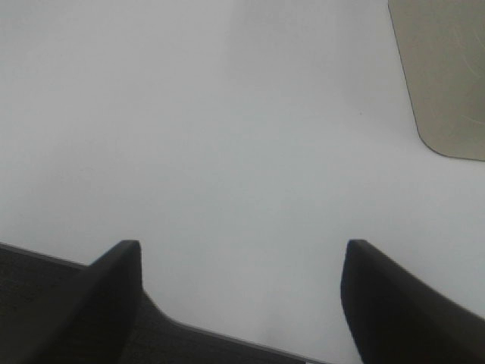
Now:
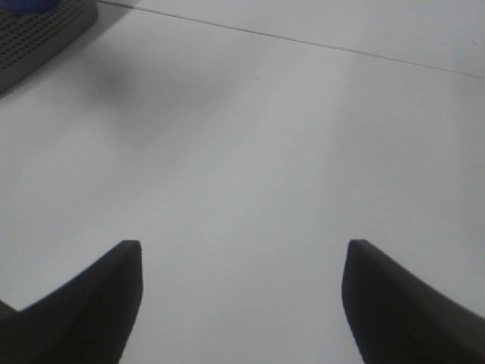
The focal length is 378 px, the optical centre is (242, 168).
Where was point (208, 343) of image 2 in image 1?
[123, 213]
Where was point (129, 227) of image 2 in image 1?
[21, 121]
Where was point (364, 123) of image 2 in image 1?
[258, 12]
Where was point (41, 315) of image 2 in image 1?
on the gripper
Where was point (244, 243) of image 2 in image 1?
[150, 126]
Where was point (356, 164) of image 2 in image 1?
[253, 50]
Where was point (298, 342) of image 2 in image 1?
[210, 200]
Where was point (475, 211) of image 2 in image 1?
[356, 82]
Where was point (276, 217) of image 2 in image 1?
[181, 100]
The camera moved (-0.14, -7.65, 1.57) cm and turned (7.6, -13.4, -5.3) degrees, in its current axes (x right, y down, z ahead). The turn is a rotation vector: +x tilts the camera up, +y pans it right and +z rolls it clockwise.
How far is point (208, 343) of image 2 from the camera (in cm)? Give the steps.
In image 1: (123, 213)
Lens distortion: small
With the camera's turn undone = (123, 213) rotated by (-7.6, 13.4, 5.3) degrees = (208, 255)
Shift in y = 255 - 343 = -88 px
Pixels from centre = 255 - 168 = 87 px
Depth = (focal length * move down - pixels from centre * move ahead) / shift = (378 * (-7.65) - 87 * 1.57) / (-88) = (-2891.7 - 136.59) / (-88) = -3028.29 / (-88) = 34.4 cm
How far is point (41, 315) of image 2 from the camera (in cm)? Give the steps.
In image 1: it moves with the camera, so can't triangulate
Estimated depth ≈ 7.5 cm
